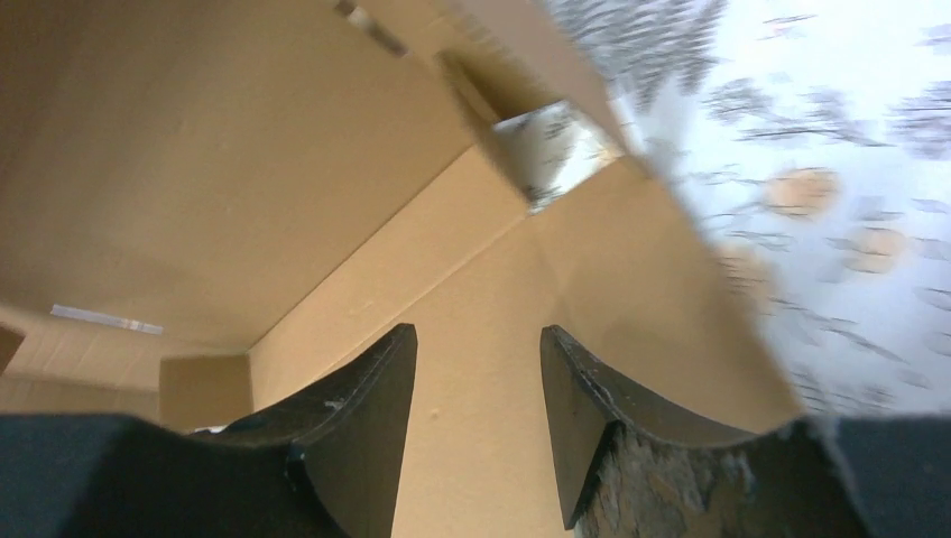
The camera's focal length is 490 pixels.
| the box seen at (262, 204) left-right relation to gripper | left |
